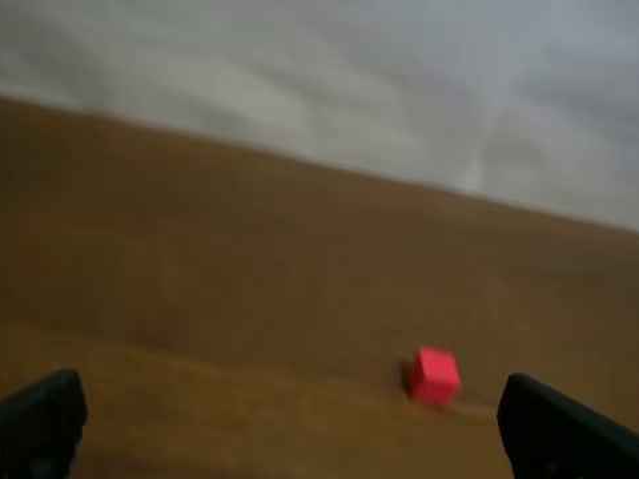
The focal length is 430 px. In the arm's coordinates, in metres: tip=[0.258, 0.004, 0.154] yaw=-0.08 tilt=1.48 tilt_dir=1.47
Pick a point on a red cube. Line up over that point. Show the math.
Red cube: pixel (433, 374)
Going straight down, the gripper lands: below the image
Gap right in the image ≈ 0.124 m
Gap up in the image ≈ 0.149 m
Image right, in the arm's axes = (cos(yaw), sin(yaw)) = (cos(-0.08), sin(-0.08)) = (0.997, -0.080)
Image up, in the arm's axes = (-sin(yaw), cos(yaw)) = (0.080, 0.997)
Move = gap right · image right + gap up · image up = 0.124 · (0.997, -0.080) + 0.149 · (0.080, 0.997) = (0.136, 0.139) m
Goal = tip + move = (0.258, 0.004) + (0.136, 0.139) = (0.394, 0.143) m
Length of the move = √(0.136² + 0.139²) = 0.194 m
Lined up to begin with (within 0.02 m)? 0.194 ≥ 0.02, so no
